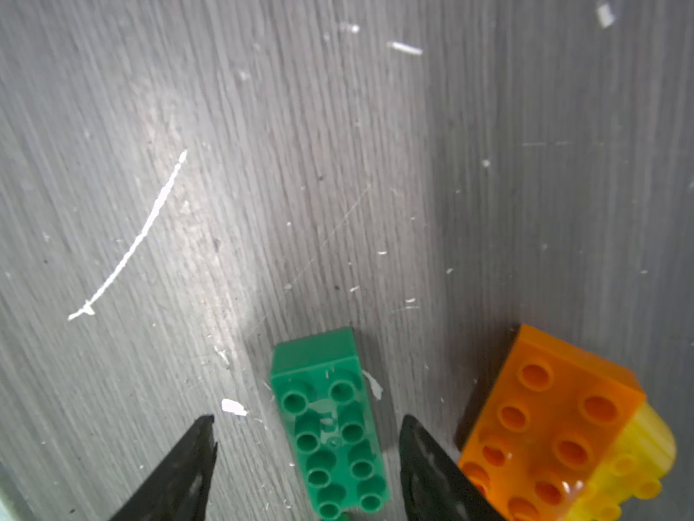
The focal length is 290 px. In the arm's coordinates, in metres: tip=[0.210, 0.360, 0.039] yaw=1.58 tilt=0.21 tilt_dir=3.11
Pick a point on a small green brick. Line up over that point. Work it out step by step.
Small green brick: at (319, 386)
Spot straight below the gripper: (312, 418)
Error right in the image ≈ 0.002 m
Error up in the image ≈ 0.010 m
Image right, in the arm's axes = (cos(yaw), sin(yaw)) = (cos(1.58), sin(1.58)) = (-0.009, 1.000)
Image up, in the arm's axes = (-sin(yaw), cos(yaw)) = (-1.000, -0.009)
Move = error right · image right + error up · image up = 0.002 · (-0.009, 1.000) + 0.010 · (-1.000, -0.009) = (-0.010, 0.002) m
Goal = tip + move = (0.210, 0.360) + (-0.010, 0.002) = (0.200, 0.362) m
Length of the move = √((-0.010)² + 0.002²) = 0.010 m
Already lined up (within 0.02 m)? 0.010 < 0.02, so yes
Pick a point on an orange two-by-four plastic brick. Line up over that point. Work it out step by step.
Orange two-by-four plastic brick: at (561, 404)
Spot straight below the gripper: (312, 418)
Error right in the image ≈ 0.077 m
Error up in the image ≈ 0.010 m
Image right, in the arm's axes = (cos(yaw), sin(yaw)) = (cos(1.58), sin(1.58)) = (-0.009, 1.000)
Image up, in the arm's axes = (-sin(yaw), cos(yaw)) = (-1.000, -0.009)
Move = error right · image right + error up · image up = 0.077 · (-0.009, 1.000) + 0.010 · (-1.000, -0.009) = (-0.011, 0.077) m
Goal = tip + move = (0.210, 0.360) + (-0.011, 0.077) = (0.199, 0.437) m
Length of the move = √((-0.011)² + 0.077²) = 0.078 m
Already lined up (within 0.02 m)? 0.078 ≥ 0.02, so no
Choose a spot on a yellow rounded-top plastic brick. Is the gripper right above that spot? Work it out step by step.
Yellow rounded-top plastic brick: at (639, 456)
Spot straight below the gripper: (312, 418)
Error right in the image ≈ 0.118 m
Error up in the image ≈ -0.016 m
Image right, in the arm's axes = (cos(yaw), sin(yaw)) = (cos(1.58), sin(1.58)) = (-0.009, 1.000)
Image up, in the arm's axes = (-sin(yaw), cos(yaw)) = (-1.000, -0.009)
Move = error right · image right + error up · image up = 0.118 · (-0.009, 1.000) + (-0.016) · (-1.000, -0.009) = (0.015, 0.118) m
Goal = tip + move = (0.210, 0.360) + (0.015, 0.118) = (0.225, 0.478) m
Length of the move = √(0.015² + 0.118²) = 0.119 m
Lined up (within 0.02 m)? 0.119 ≥ 0.02, so no
